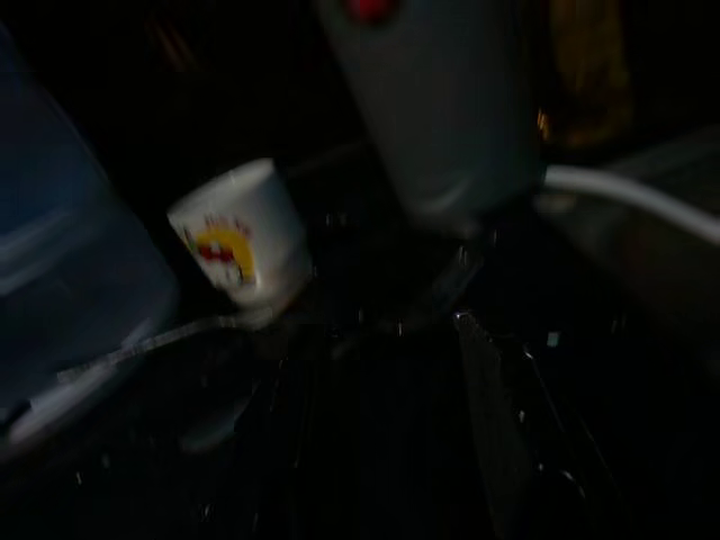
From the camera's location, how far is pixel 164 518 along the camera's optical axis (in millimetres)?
197

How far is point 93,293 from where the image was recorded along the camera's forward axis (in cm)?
32.9

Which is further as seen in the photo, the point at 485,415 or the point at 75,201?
the point at 75,201

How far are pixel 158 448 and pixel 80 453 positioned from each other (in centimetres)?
6.5

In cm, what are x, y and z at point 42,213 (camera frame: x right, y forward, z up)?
(-21.3, 30.3, 3.6)

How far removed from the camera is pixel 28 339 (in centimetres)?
30.0

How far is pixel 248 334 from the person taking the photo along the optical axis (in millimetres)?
307

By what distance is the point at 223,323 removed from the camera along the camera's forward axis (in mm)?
332

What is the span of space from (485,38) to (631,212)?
152mm

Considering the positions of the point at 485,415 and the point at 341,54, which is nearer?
the point at 485,415

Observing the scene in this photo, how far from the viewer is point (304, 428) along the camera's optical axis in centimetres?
6.9

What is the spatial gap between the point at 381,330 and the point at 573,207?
0.174m

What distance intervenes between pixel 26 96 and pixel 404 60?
10.75 inches

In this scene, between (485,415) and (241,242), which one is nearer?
(485,415)

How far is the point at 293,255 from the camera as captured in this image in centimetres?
32.4

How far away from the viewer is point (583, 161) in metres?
0.338

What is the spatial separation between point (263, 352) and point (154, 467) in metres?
0.083

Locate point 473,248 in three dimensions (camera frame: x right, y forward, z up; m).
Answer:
(0.068, 0.282, 0.012)

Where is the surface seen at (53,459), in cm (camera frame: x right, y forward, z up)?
(-18.7, 27.5, -11.6)

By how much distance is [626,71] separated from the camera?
1.068 feet

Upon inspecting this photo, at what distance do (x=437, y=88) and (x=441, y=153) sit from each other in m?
0.041
